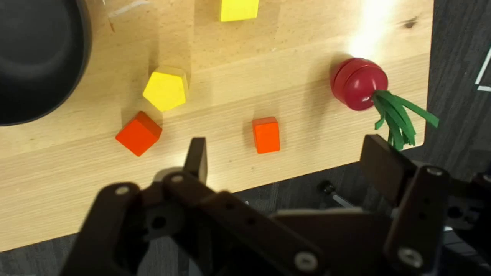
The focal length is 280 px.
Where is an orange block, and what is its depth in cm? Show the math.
Location: (266, 135)
Opposite edges: (264, 117), (269, 152)
Size in pixels = sqrt((269 - 264)**2 + (152 - 117)**2) = 35 px
Actual size ~ 4.4 cm
Depth = focal length * actual size / size in pixels = 280 * 4.4 / 35 = 35.2 cm
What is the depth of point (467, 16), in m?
1.148
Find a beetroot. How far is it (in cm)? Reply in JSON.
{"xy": [358, 84], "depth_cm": 29.4}
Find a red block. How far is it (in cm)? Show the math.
Location: (139, 133)
Opposite edges: (126, 148), (153, 120)
Size in pixels = sqrt((153 - 126)**2 + (148 - 120)**2) = 39 px
Actual size ~ 4.4 cm
Depth = focal length * actual size / size in pixels = 280 * 4.4 / 39 = 31.6 cm
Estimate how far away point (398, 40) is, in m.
0.327
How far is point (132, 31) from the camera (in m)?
0.304
